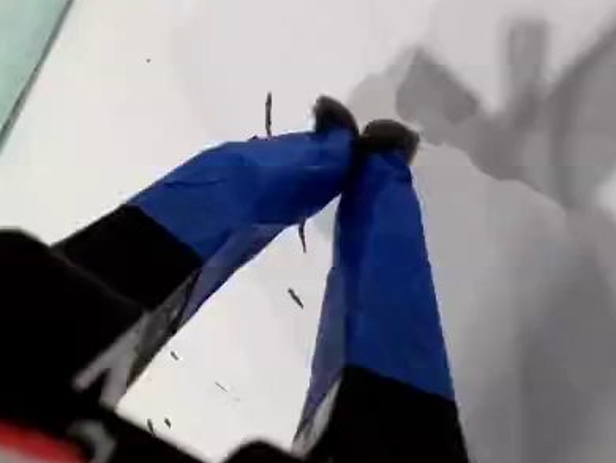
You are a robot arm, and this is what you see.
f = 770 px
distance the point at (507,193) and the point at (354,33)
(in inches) about 2.1 inches
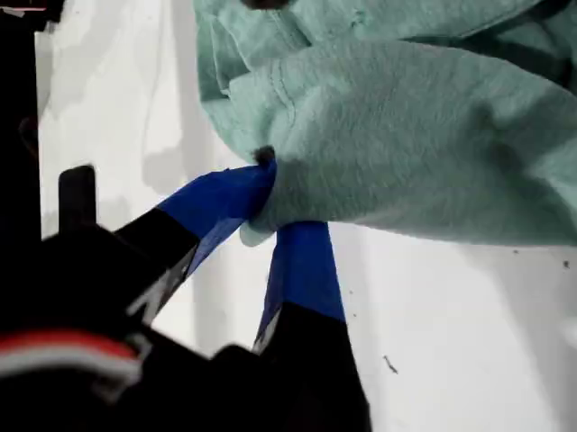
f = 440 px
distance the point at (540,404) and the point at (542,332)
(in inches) about 1.5 inches
